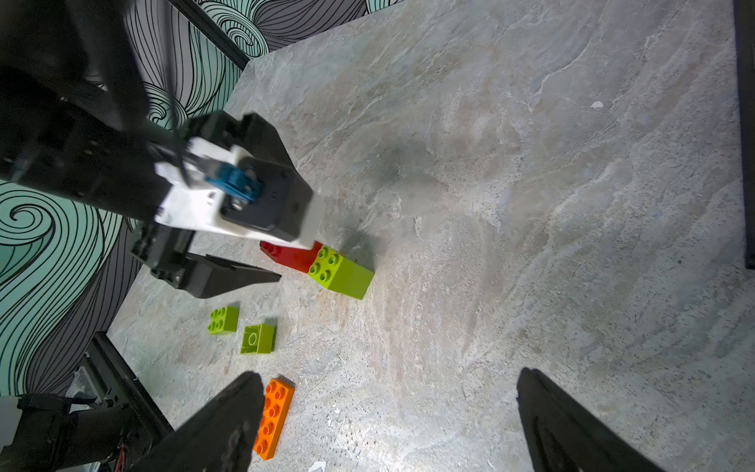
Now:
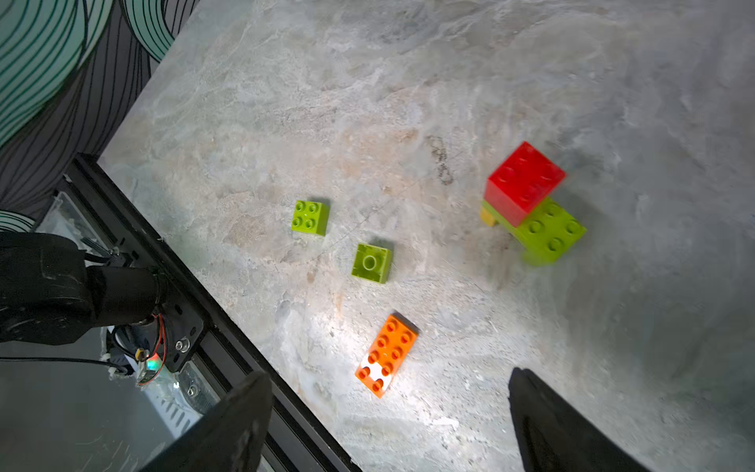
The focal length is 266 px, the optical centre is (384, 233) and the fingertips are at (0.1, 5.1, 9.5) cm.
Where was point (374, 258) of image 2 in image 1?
[255, 333]
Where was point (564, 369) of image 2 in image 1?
[391, 377]
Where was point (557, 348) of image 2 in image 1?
[384, 360]
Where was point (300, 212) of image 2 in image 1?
[214, 317]
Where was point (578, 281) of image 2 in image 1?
[390, 297]
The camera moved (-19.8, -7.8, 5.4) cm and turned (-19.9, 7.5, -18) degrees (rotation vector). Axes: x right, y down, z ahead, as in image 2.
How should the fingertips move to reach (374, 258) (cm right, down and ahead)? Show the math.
Same point in image 1: (255, 333)
Lens distortion: small
With the camera's turn undone = (255, 333) rotated by (19.9, -7.5, 18) degrees = (204, 190)
Shift in x = 204 - 374 = -170 px
Pixels from centre = 204 - 384 = -180 px
Depth = (focal length * move right - pixels from centre * move ahead) / shift = (266 * (-19.8) - (-180) * 5.4) / (-170) = (-5266.8 - (-972)) / (-170) = -4294.8 / (-170) = 25.3 cm
Right of the camera ~ -0.9 cm
Down from the camera ~ 2.2 cm
From the fingertips = (right, down, depth) - fingertips = (-0.9, 2.2, 25.3) - (0.1, 5.1, 9.5) = (-1.0, -2.9, 15.8) cm
Between the fingers? no
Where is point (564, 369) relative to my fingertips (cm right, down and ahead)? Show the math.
Same point in image 1: (391, 377)
Lens distortion: small
With the camera's turn undone = (391, 377) rotated by (19.9, -7.5, 18) degrees = (330, 266)
Shift in x = 330 - 564 = -234 px
Pixels from centre = 330 - 384 = -54 px
Depth = (focal length * move right - pixels from centre * move ahead) / shift = (266 * (-19.8) - (-54) * 5.4) / (-234) = (-5266.8 - (-291.6)) / (-234) = -4975.2 / (-234) = 21.3 cm
Right of the camera ~ 14.4 cm
Down from the camera ~ 10.2 cm
From the fingertips = (right, down, depth) - fingertips = (14.4, 10.2, 21.3) - (0.1, 5.1, 9.5) = (14.3, 5.1, 11.8) cm
Between the fingers? no
